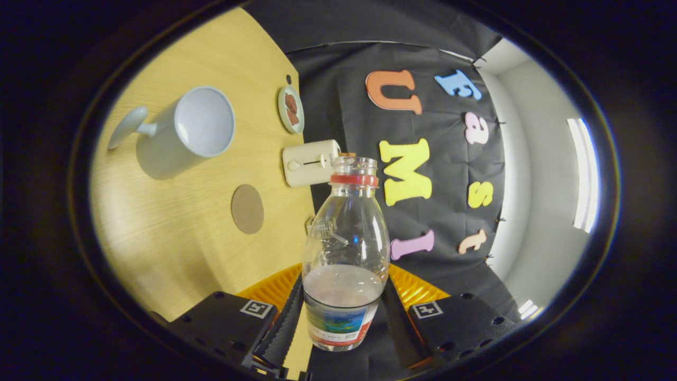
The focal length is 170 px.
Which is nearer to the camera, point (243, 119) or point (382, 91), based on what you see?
point (243, 119)

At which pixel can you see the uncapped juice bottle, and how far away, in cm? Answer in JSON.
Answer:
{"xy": [345, 254], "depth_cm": 9.4}

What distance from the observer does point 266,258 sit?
1.073ft

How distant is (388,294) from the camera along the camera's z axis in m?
0.094

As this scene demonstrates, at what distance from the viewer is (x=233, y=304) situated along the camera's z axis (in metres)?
0.059

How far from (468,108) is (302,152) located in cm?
111.4

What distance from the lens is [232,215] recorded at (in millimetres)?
253

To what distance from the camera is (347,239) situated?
95mm

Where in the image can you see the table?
(174, 238)

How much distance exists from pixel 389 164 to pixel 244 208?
2.353 feet

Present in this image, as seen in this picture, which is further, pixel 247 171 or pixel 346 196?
pixel 247 171

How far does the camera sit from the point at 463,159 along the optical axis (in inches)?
33.65

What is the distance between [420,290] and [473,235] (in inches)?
51.42

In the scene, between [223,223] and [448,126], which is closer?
[223,223]

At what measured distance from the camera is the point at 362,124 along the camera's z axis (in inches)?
30.60

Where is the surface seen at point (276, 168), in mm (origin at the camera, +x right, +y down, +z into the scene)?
(-187, -90, 450)

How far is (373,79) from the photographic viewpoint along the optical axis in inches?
28.07

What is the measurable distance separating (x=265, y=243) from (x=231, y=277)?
13.7 centimetres

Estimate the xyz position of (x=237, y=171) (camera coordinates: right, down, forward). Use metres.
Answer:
(-0.201, -0.055, 0.282)
